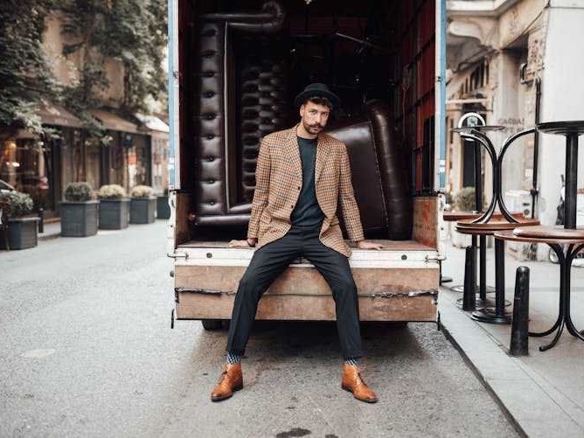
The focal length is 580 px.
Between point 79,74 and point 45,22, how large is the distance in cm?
362

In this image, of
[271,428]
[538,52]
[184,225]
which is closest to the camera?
[271,428]

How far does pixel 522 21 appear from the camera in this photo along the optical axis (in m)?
11.4

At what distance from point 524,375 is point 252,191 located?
3102 mm

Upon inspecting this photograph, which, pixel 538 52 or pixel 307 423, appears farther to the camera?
pixel 538 52

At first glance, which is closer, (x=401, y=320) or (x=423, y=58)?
(x=401, y=320)

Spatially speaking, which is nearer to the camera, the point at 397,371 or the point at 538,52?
the point at 397,371

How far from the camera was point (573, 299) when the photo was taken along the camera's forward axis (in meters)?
6.76

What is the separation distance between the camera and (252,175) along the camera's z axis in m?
6.02

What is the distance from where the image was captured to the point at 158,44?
23.6 meters

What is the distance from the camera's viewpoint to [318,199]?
4.41 m

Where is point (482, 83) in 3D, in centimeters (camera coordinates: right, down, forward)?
(495, -353, 1493)

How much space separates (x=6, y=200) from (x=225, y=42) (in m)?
9.35

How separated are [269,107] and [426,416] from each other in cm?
366

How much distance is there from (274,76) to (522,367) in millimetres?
3746

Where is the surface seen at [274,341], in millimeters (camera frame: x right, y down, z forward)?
(-167, 1145, 5403)

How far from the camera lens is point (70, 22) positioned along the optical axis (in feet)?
69.3

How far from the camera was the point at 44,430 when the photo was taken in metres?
3.49

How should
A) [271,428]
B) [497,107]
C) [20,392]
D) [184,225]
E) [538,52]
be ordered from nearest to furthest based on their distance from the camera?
1. [271,428]
2. [20,392]
3. [184,225]
4. [538,52]
5. [497,107]

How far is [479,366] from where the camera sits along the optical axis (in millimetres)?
4402

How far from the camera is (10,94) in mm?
16023

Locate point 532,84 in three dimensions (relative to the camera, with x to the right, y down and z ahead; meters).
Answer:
(4.48, -2.50, 10.65)

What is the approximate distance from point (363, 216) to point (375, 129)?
2.70 feet
